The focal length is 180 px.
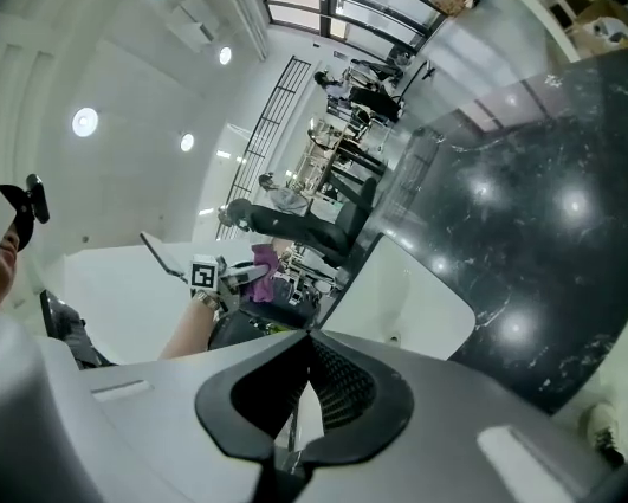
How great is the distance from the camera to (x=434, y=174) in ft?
0.859

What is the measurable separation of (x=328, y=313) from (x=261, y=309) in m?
1.654

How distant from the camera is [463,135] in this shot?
0.207m

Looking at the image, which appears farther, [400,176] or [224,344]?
[224,344]

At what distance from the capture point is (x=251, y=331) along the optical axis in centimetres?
136.2

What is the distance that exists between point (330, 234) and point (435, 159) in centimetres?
72.8

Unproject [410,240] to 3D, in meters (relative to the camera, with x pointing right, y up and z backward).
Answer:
(0.157, 0.016, -0.271)

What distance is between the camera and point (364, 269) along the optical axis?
41.8 centimetres

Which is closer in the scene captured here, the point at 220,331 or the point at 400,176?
the point at 400,176

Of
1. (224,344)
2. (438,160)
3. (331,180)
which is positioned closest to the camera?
(438,160)

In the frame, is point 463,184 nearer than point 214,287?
Yes

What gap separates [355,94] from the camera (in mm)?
2299

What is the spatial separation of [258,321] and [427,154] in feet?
2.228

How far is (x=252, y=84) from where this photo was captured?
4127mm

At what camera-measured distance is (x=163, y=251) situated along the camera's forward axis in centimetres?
113.7

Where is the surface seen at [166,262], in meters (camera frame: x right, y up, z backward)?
(-1.034, -0.083, -1.040)

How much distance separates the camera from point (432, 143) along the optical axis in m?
0.295

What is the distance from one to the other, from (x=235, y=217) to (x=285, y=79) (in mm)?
5902

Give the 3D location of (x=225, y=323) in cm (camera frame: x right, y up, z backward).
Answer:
(-71.2, -58.8, -130.7)

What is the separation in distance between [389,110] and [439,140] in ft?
10.591

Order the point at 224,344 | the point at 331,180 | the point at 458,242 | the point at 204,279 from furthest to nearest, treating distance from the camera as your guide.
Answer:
the point at 224,344 > the point at 331,180 > the point at 204,279 > the point at 458,242

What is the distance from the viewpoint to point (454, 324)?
0.492ft

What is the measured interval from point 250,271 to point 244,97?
6591 mm
